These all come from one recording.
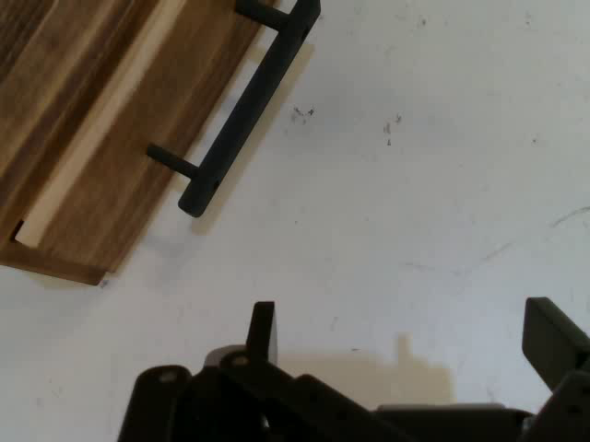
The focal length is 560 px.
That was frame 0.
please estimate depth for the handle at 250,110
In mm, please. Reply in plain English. Looks like 386 millimetres.
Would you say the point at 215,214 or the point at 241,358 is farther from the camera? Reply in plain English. the point at 215,214
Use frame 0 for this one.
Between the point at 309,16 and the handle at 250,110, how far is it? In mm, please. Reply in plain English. Around 80 millimetres, point to point.
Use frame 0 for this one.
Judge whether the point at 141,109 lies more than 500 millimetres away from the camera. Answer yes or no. no
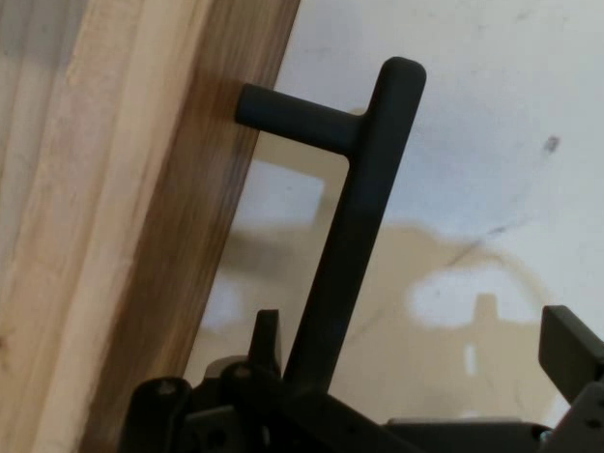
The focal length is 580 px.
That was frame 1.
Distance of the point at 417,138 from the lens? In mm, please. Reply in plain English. I'd say 253 millimetres.
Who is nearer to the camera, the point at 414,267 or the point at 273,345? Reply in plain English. That would be the point at 273,345.
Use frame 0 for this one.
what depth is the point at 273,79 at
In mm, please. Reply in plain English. Depth: 391 millimetres.
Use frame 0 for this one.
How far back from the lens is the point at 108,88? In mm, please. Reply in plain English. 344 millimetres or so.
